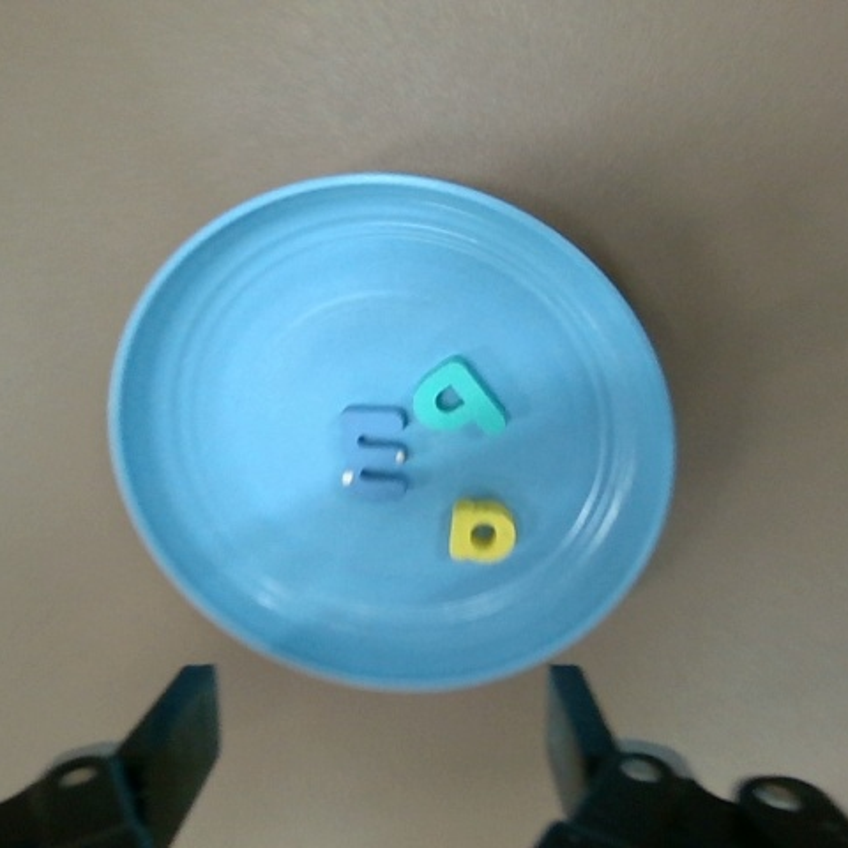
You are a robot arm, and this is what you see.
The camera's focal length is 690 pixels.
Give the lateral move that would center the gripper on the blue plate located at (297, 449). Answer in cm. It comes to 4 centimetres to the left.
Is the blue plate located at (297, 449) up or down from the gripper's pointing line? The gripper should go up.
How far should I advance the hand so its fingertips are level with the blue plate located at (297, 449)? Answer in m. I'd say 0.10 metres.
